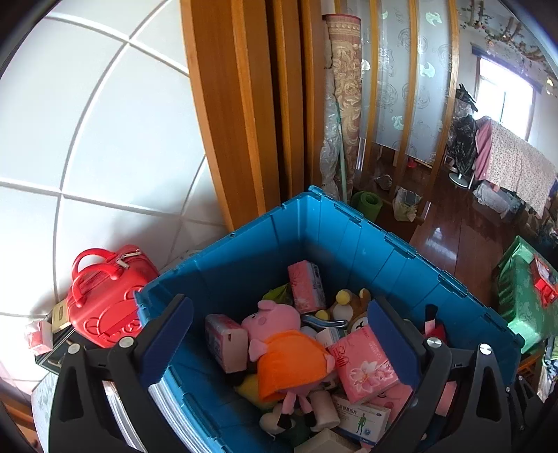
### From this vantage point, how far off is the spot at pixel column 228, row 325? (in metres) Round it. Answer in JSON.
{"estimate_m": 0.36}

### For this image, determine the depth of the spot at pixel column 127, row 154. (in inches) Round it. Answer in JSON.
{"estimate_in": 17}

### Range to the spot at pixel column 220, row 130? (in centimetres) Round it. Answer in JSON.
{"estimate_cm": 52}

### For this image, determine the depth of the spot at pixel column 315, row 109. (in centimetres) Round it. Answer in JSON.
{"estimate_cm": 70}

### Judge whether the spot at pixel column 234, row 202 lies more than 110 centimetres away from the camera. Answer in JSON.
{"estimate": false}

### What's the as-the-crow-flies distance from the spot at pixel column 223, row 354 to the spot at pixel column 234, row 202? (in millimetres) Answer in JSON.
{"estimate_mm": 487}

